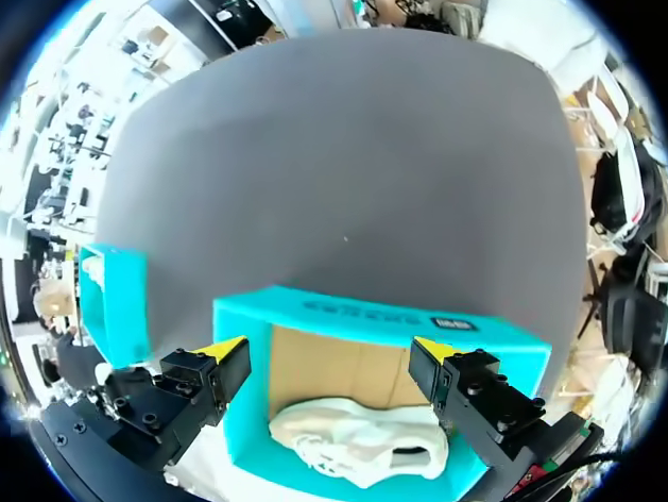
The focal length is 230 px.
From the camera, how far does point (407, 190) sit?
0.31 meters

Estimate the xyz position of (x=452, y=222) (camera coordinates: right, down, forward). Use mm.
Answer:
(175, -42, 296)

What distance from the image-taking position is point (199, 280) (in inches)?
15.31

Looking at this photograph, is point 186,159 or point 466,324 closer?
point 466,324

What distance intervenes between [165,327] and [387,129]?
638 mm

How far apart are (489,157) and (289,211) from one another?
0.35 m

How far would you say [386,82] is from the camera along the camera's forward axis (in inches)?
12.94

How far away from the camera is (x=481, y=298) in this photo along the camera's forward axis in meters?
0.28

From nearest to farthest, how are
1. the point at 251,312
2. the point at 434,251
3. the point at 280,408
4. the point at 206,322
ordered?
the point at 251,312, the point at 434,251, the point at 280,408, the point at 206,322

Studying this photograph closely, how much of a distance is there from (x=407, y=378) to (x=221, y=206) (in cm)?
44.0

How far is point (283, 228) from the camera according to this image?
1.159 ft

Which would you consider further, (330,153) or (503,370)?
(330,153)

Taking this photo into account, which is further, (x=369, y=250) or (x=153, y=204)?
(x=153, y=204)

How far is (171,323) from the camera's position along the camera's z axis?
407 millimetres

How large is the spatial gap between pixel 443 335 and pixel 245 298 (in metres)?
0.21

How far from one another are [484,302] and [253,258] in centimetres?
37.9

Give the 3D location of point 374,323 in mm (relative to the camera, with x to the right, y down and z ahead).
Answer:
(40, 72, 213)

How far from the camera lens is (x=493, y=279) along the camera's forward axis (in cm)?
27.7

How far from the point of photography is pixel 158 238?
43.0 centimetres

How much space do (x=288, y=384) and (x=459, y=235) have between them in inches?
14.36

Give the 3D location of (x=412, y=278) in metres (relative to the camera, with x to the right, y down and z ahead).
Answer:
(0.112, 0.038, 0.306)

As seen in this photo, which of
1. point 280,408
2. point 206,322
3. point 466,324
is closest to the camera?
point 466,324

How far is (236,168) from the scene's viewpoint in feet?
1.26
